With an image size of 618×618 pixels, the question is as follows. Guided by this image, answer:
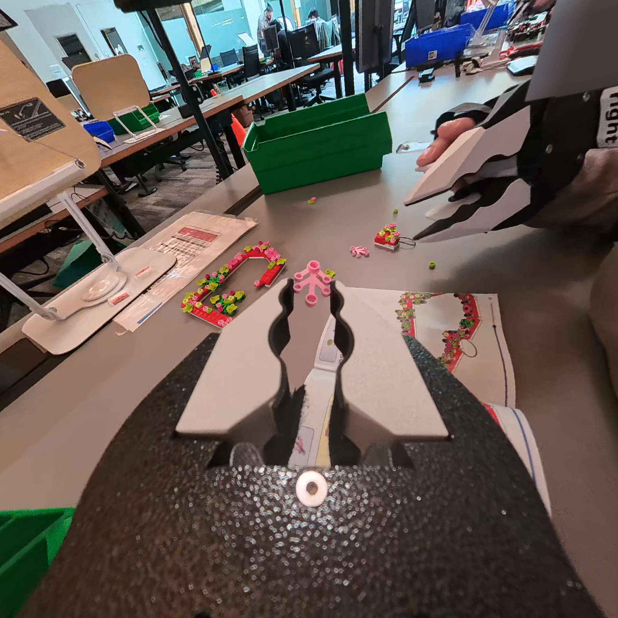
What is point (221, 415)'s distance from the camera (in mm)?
67

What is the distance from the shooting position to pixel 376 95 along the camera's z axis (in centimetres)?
115.9

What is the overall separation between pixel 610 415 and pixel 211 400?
28.1 cm

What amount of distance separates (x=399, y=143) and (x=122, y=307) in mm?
758

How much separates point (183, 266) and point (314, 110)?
0.502 metres

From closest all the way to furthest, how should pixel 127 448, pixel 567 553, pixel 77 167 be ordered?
pixel 127 448 → pixel 567 553 → pixel 77 167

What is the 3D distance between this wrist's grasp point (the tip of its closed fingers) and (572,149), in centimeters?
23.0

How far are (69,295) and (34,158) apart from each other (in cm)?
21.2

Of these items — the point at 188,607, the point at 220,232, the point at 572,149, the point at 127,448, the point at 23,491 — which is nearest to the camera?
the point at 188,607

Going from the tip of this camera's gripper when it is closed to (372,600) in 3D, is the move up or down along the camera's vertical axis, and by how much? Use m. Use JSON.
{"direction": "down", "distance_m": 0.058}

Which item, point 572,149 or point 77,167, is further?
point 77,167

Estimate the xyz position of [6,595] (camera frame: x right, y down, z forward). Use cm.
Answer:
(-19.5, 18.5, 16.8)

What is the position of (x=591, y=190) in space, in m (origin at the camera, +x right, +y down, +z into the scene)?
(0.263, -0.110, 0.242)

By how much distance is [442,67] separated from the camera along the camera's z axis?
1.293 metres

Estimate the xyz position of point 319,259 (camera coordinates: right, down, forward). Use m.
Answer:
(0.016, -0.073, 0.388)

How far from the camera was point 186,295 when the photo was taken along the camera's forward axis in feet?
1.225

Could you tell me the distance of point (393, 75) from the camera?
1.378m

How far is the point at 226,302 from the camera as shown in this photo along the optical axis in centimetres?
35.5

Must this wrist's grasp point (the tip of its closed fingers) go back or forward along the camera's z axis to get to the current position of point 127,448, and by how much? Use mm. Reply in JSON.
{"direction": "back", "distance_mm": 93}

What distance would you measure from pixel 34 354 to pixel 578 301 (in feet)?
2.222

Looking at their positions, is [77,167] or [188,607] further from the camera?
[77,167]

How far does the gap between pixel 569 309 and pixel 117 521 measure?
1.171ft

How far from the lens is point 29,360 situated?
0.366m

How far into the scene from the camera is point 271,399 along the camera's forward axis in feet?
0.233

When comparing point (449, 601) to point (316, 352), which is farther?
point (316, 352)

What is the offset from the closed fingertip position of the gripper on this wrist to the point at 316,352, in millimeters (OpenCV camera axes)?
(8, 62, 127)

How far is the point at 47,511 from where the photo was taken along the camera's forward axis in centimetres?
16.8
